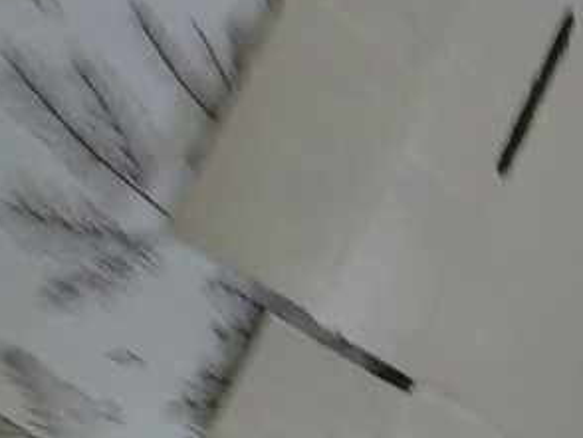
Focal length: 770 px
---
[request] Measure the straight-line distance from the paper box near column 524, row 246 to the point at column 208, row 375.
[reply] 9.4cm
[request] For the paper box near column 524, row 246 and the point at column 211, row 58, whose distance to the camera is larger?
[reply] the paper box near column 524, row 246
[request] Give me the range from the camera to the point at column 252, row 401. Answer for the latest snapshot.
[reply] 13.3cm
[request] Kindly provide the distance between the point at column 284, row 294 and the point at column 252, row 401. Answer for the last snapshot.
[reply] 1.9cm
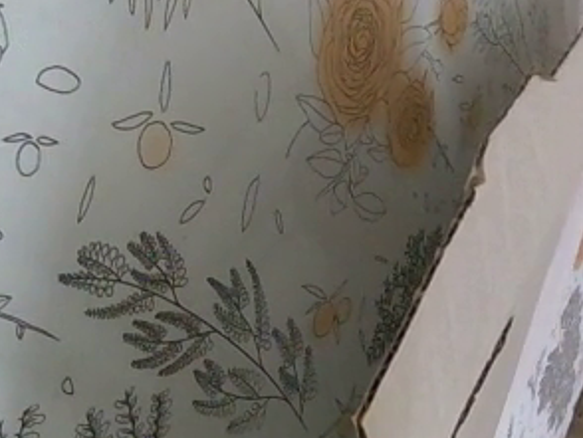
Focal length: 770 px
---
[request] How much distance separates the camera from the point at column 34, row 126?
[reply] 13.1cm
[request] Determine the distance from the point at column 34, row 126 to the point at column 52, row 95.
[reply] 0.6cm
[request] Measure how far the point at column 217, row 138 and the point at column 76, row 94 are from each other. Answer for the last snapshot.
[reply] 3.9cm
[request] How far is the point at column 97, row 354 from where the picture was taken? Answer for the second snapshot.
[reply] 15.4cm
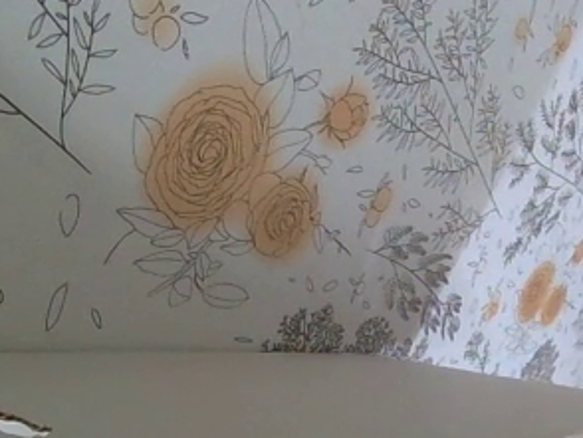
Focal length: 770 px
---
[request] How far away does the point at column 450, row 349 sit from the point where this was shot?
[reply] 38.4cm
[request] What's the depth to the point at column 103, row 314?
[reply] 21.2cm
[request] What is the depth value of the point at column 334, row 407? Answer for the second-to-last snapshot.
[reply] 24.2cm
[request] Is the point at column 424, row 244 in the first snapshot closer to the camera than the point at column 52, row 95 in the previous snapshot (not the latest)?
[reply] no
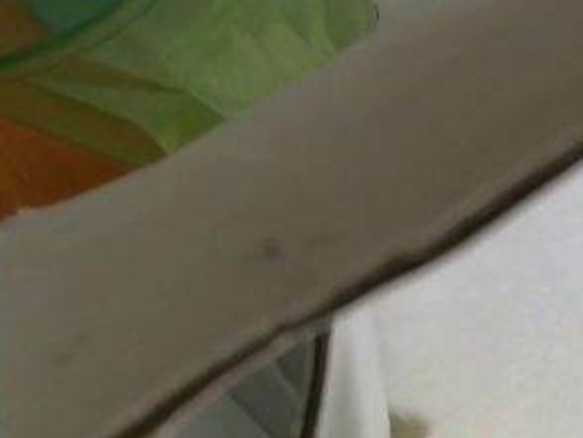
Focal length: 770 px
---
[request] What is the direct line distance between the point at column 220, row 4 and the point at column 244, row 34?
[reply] 0.9cm
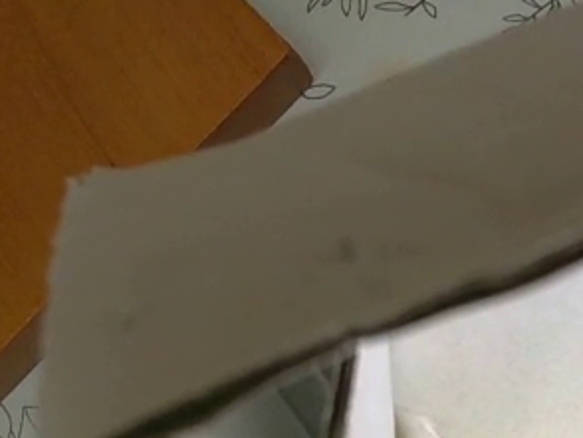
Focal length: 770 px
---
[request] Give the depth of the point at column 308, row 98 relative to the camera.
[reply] 14.4cm
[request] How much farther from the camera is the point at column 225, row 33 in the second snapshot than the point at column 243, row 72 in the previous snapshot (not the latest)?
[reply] 3.6cm
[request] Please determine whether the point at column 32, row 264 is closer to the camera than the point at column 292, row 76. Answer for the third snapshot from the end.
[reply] yes
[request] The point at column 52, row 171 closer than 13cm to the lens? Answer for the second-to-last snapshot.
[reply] no
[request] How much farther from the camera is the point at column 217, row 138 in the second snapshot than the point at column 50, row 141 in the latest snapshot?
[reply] 3.4cm
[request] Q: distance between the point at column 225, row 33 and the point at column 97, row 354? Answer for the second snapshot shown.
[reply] 7.0cm
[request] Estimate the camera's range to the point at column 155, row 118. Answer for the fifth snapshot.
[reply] 13.1cm
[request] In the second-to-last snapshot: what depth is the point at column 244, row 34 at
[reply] 12.1cm
